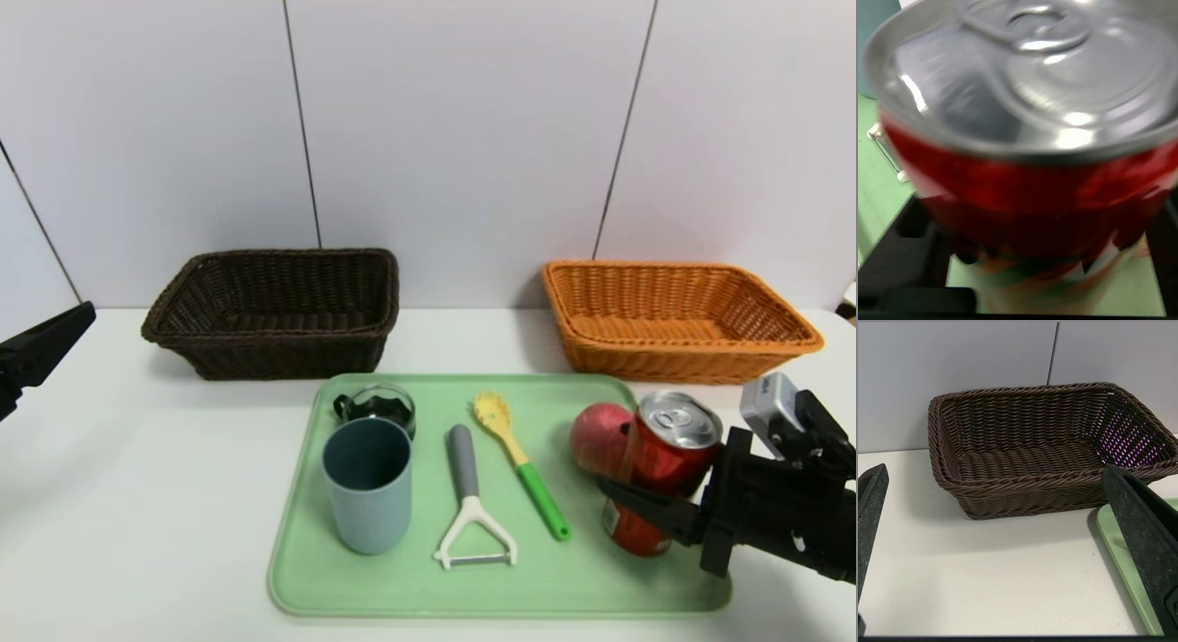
Tell me if the brown basket at pixel (1042, 482) is nearer to the camera than 60 centimetres. Yes or no?
Answer:
yes
In this photo, does the point at (888, 442) lie less than 23 centimetres from the point the shot was taken from? Yes or no?
Answer:
no
I'd like to know which is nearer the camera: the point at (1028, 494) or the point at (1043, 420).
Answer:
the point at (1028, 494)
What's the depth of the point at (910, 414) in this frame?
Answer:
about 43.4 centimetres
Estimate how far from the lens the point at (973, 458) is.
Answer:
about 46.1 centimetres
What's the z-distance of the point at (1132, 404) from the camera?
Answer:
about 43.6 centimetres
Find the distance between the point at (1065, 511) and the camera.
Answer:
about 41.5 centimetres
How distant is the brown basket at pixel (1042, 482) from the point at (973, 458)?
Answer:
about 18.5 centimetres
